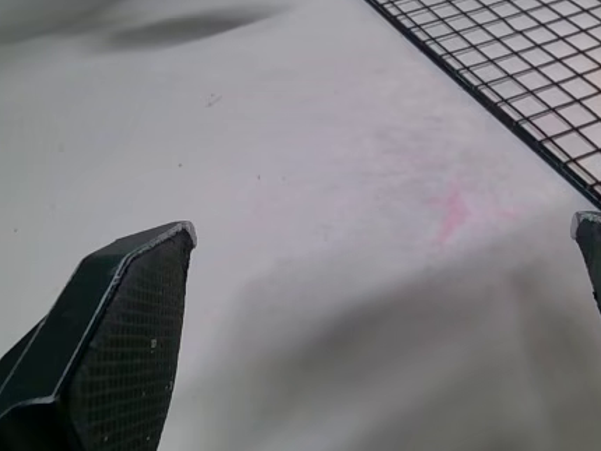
**Question:** From this vantage point, how far off is the spot at pixel x=187, y=225?
**Answer:** 0.104 m.

**Question:** Who's closer to the camera, the spot at pixel x=389, y=113 or the spot at pixel x=399, y=31?
**Answer:** The spot at pixel x=389, y=113.

**Question:** Please estimate how far the spot at pixel x=322, y=411 lies from the spot at pixel x=101, y=77.
**Answer:** 0.179 m.

**Question:** I want to know how far the spot at pixel x=187, y=225 is from the spot at pixel x=157, y=293.
**Answer:** 0.021 m.

